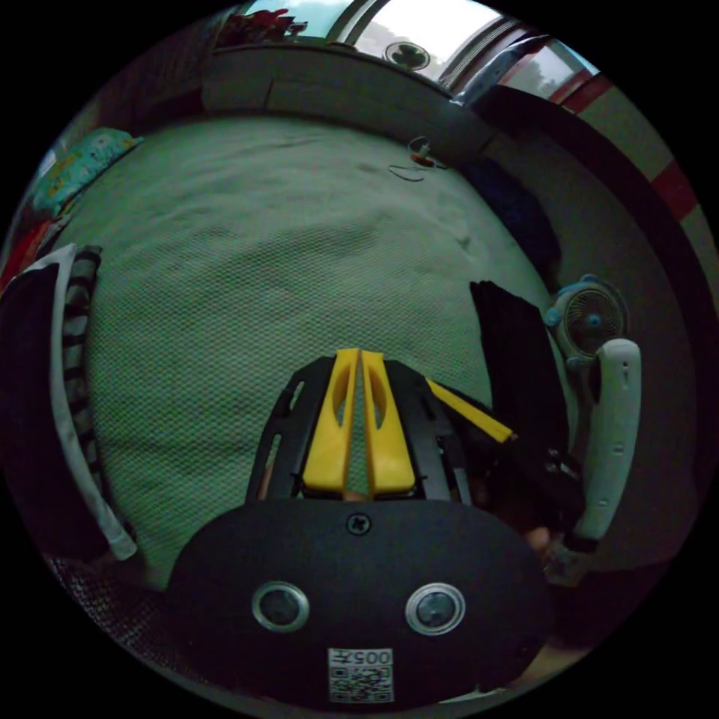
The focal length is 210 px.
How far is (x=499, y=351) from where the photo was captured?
38.2 cm

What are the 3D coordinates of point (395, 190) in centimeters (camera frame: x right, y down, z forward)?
(10.6, -54.0, 51.1)

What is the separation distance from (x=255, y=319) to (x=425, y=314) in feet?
0.912

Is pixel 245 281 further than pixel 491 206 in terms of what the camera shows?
No

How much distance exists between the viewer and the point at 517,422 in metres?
0.345

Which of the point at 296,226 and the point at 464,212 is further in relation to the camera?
the point at 464,212

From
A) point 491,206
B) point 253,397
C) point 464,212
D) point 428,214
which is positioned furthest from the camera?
point 491,206

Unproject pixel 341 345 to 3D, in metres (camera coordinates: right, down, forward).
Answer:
(-0.028, -0.027, 0.287)

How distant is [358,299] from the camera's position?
1.053 ft

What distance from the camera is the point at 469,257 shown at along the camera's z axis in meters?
0.502

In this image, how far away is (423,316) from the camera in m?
0.358

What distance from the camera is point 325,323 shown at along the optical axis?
0.948 feet

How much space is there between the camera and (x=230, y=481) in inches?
7.53

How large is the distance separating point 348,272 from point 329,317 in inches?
3.81

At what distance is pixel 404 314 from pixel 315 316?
15.0 cm

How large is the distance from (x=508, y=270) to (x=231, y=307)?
0.857 meters

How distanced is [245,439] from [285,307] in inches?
7.08

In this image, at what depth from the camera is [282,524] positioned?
0.147ft

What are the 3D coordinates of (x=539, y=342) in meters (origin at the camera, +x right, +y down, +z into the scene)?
(0.494, -0.063, 0.455)

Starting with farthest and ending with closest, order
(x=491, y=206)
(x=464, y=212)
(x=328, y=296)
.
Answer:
(x=491, y=206) > (x=464, y=212) > (x=328, y=296)

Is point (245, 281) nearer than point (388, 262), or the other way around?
point (245, 281)

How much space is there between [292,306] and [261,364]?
0.304 feet

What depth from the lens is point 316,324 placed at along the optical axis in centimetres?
28.3
